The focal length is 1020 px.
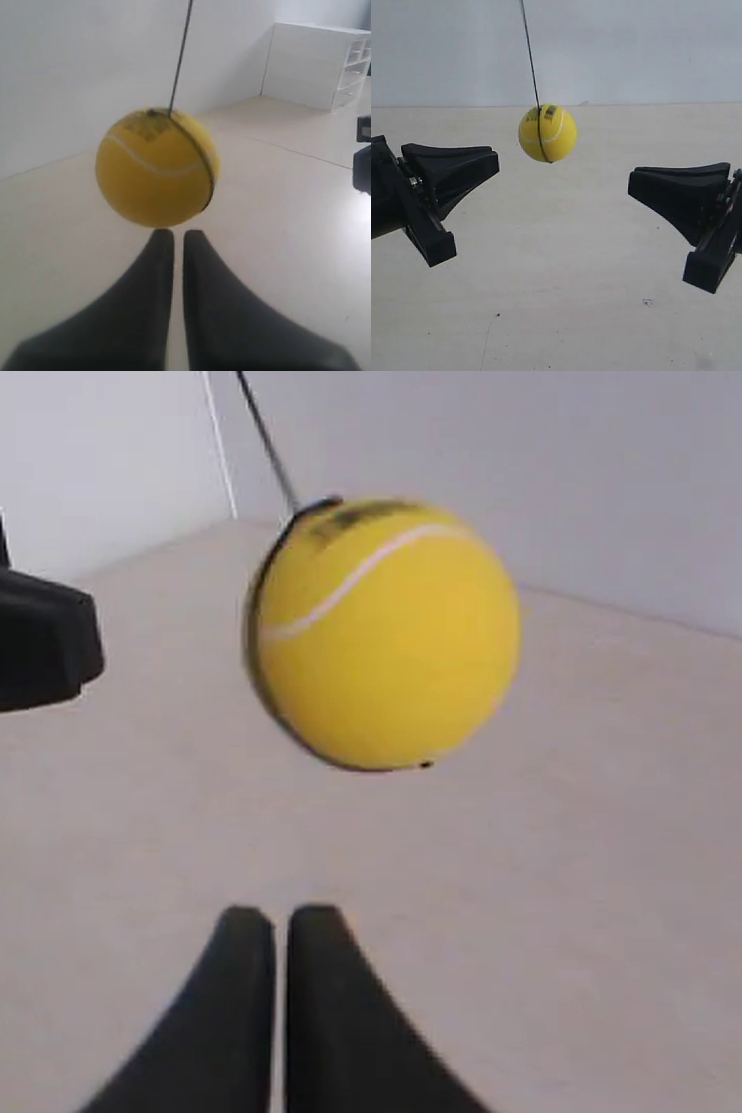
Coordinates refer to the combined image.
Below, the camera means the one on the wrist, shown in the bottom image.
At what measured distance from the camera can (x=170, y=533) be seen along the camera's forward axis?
97.3 cm

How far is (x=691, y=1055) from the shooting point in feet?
1.25

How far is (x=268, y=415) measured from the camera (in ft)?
2.99

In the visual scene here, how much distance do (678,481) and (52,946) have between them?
456 mm

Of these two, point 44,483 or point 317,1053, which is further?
point 44,483

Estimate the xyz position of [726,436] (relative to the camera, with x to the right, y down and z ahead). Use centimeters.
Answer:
(20.4, -17.7, 60.4)

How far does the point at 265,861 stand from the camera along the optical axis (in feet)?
1.70

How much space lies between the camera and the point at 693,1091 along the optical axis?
14.54 inches

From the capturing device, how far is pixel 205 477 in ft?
3.21

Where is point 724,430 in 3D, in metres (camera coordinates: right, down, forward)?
(0.203, -0.180, 0.604)

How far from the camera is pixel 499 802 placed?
1.778ft

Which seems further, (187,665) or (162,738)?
(187,665)

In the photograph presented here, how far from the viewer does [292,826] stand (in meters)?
0.54

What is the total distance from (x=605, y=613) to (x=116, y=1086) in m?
0.69

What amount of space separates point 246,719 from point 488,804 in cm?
19.1

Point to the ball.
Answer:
(387, 632)

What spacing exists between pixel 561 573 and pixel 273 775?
0.29 meters
